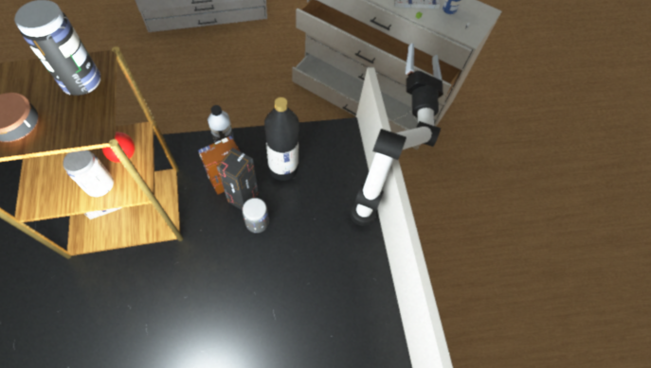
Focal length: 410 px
### Camera-to-box at x=238, y=178 range in inches?
Maybe 39.1 inches.

### How much farther from the camera is the bottle at x=220, y=124 than the jar at x=88, y=172 in inches?
About 13.8 inches further away.

### How far does the camera sit from point x=62, y=292 in inches?
Somewhere near 40.3 inches.

